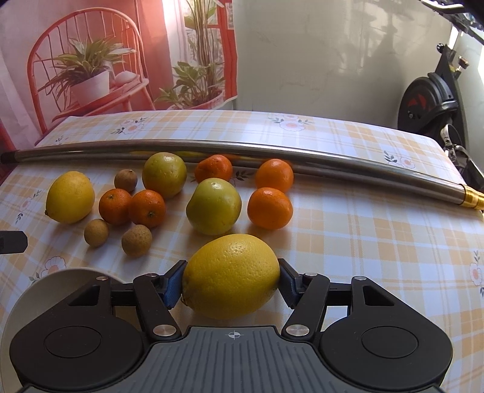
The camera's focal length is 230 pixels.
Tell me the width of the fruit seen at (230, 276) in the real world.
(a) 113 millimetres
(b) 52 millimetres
(b) 52 millimetres
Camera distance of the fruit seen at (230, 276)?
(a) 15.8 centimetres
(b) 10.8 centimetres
(b) 10.8 centimetres
